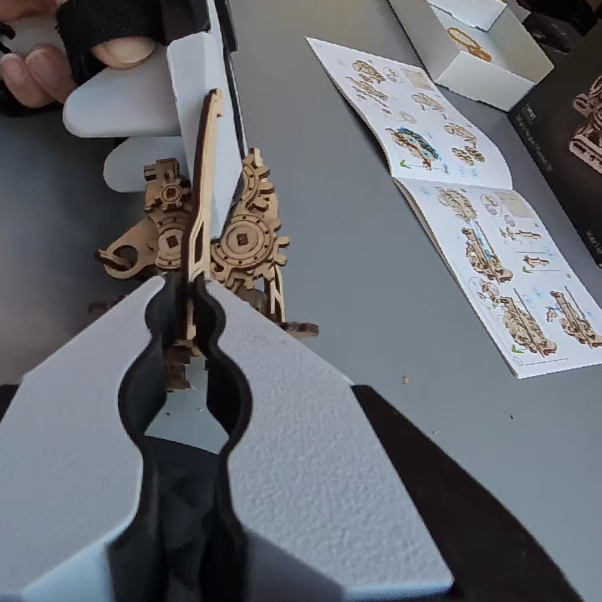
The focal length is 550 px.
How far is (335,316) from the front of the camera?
28.3 centimetres

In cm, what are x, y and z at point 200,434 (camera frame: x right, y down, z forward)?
(-3.9, 5.1, 20.2)

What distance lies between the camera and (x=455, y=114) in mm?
513

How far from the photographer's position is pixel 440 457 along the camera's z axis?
86 mm

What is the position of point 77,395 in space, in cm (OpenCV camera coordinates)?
(-3.8, 1.6, 8.7)

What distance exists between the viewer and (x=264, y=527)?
0.230 ft

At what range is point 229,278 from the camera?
17.4cm

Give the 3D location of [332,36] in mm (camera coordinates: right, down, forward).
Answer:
(19, -220, 488)

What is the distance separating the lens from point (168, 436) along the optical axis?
19.3 centimetres

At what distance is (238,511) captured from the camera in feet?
0.236

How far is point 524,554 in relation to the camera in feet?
0.240

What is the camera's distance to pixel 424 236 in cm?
37.7
